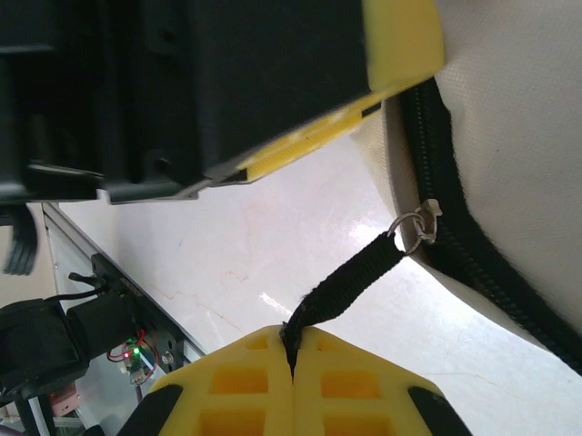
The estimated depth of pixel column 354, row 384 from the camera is 7.2 cm.
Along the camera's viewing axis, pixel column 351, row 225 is 19.5 cm out.
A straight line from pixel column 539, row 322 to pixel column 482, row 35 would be 10.7 cm long.
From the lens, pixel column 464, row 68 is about 13.2 cm away.
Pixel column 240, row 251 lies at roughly 26.5 cm from the camera.
